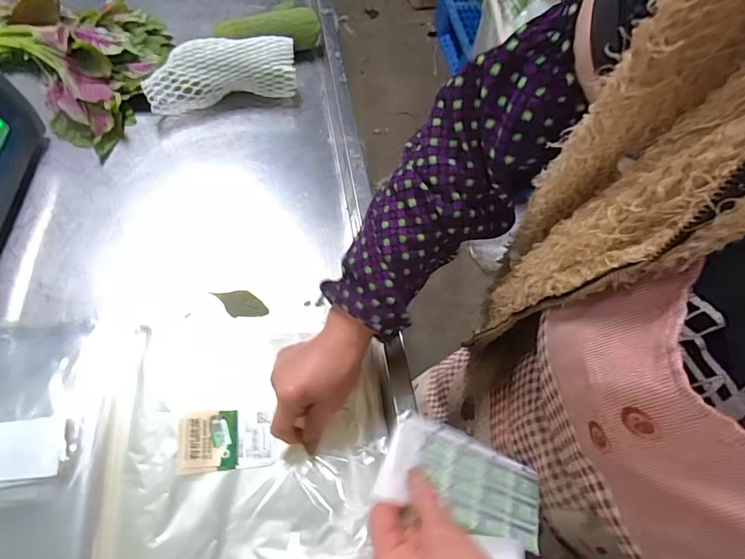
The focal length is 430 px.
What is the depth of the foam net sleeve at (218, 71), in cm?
63.8
